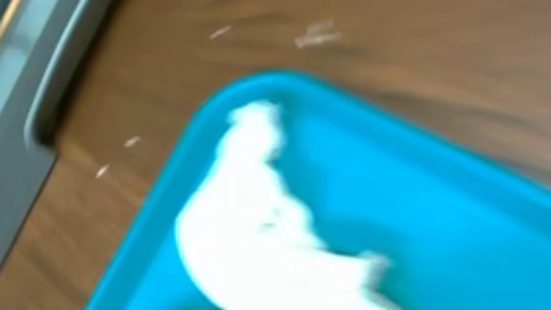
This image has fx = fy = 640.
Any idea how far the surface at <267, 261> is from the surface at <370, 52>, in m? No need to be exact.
Somewhere around 0.12 m.
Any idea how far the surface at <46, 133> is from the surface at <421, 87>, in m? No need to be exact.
Somewhere around 0.22 m.
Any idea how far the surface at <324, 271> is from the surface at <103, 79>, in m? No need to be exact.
Somewhere around 0.19 m.
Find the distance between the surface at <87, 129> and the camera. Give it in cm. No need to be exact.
Roughly 39 cm.
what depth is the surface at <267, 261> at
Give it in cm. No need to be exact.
Estimated at 29 cm.
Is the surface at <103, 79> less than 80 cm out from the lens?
yes
